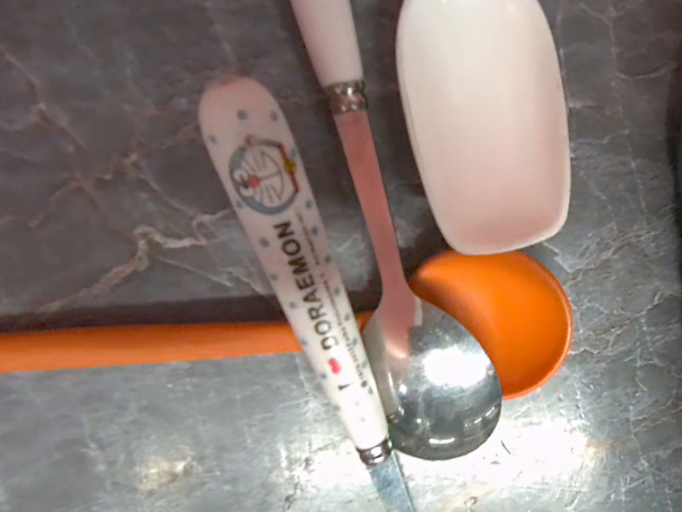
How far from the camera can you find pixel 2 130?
0.148 metres

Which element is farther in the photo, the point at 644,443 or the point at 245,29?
the point at 644,443

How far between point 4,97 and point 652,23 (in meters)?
0.146

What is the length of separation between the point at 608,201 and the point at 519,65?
45 millimetres

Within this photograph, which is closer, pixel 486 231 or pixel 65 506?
pixel 486 231

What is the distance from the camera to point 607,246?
154mm

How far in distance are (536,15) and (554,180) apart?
0.115 ft

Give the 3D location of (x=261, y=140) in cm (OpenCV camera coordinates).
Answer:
(-1.3, -2.0, 12.4)

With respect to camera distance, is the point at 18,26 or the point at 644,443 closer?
the point at 18,26

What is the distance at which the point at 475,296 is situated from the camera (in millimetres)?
144

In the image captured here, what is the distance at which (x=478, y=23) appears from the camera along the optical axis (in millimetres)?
133

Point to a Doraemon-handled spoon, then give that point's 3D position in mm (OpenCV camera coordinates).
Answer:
(289, 257), at (-9, 1, 130)

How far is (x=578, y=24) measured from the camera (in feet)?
0.470

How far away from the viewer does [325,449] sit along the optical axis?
6.40 inches

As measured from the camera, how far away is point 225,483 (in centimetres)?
16.4

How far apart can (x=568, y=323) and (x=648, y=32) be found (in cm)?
7.5

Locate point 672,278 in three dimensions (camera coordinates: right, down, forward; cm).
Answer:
(9.7, 0.5, 15.6)

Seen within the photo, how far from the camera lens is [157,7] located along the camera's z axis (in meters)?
0.144
